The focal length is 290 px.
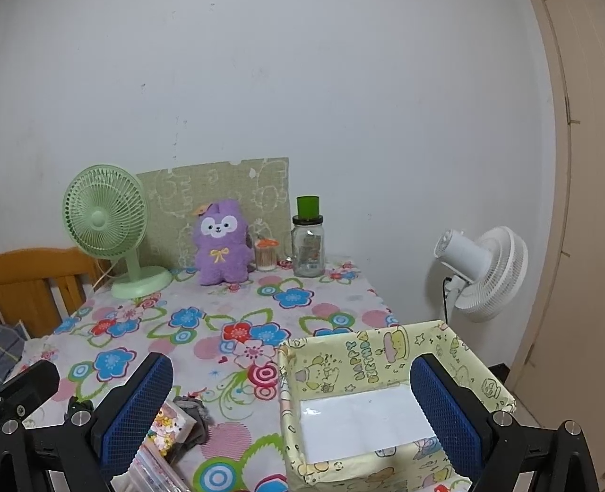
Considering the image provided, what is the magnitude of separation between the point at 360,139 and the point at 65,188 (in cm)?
87.5

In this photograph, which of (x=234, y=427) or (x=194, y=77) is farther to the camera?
(x=194, y=77)

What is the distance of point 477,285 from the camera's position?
0.69 metres

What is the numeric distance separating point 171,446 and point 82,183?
536mm

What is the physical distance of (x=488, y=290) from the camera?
0.63 meters

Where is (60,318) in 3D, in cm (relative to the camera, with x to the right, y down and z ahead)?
(-86.8, 23.7, 75.1)

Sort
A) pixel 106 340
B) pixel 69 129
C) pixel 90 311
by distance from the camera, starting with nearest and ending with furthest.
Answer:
pixel 106 340 < pixel 90 311 < pixel 69 129

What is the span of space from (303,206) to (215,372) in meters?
0.40

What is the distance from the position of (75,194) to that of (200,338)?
414 millimetres

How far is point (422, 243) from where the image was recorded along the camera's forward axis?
84.8 centimetres

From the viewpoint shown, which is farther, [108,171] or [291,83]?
[291,83]

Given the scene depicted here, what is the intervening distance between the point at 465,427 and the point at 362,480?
13.8 cm

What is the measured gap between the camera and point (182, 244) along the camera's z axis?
0.76 meters

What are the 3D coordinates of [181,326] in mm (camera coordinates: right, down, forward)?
(-222, 145, 485)

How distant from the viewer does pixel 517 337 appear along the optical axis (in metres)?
1.03

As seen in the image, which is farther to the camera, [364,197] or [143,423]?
[364,197]

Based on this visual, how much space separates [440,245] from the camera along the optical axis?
29.35 inches

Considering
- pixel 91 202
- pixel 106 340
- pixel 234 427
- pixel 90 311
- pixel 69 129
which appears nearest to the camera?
pixel 234 427

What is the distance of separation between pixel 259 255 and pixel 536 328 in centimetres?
117.9

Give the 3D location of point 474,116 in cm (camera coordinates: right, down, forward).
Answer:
(54.9, -42.5, 74.7)

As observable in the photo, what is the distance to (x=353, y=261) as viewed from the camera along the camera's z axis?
2.747ft

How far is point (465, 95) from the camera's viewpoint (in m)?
0.72

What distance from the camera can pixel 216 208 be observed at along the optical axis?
0.71 metres
